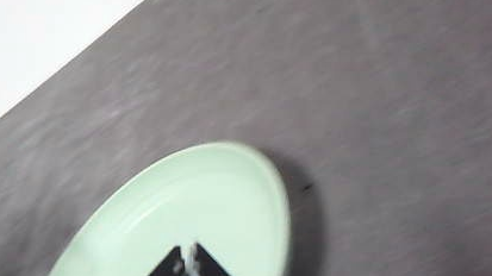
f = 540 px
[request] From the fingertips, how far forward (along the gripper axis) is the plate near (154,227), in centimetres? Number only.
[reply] 21.1
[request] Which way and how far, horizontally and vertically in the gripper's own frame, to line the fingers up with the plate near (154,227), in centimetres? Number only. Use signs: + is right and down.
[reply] [-2.3, 10.8]
